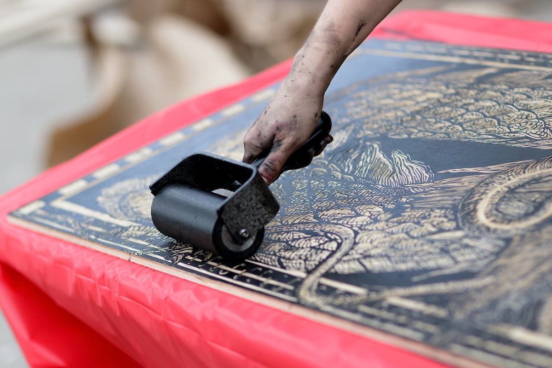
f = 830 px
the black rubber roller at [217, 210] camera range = 73.7 cm.
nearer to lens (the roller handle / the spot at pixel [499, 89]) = The roller handle.
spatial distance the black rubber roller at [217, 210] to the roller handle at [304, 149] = 14.6 cm.
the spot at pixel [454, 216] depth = 75.3 cm.
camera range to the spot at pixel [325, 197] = 85.0 cm.
